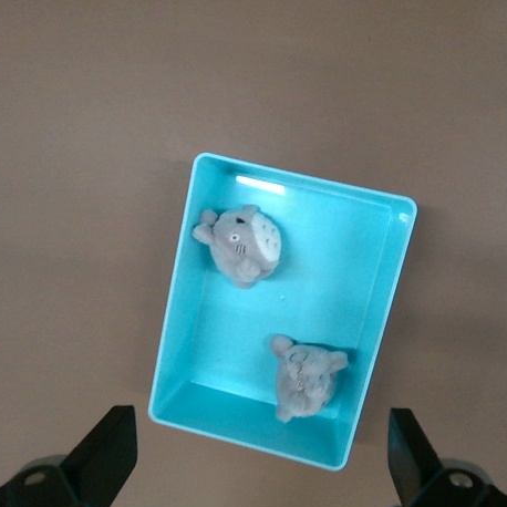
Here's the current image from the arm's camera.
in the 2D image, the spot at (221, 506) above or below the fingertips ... below
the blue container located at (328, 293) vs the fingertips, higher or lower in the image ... higher
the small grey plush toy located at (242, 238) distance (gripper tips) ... 344 mm
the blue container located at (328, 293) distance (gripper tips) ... 413 mm
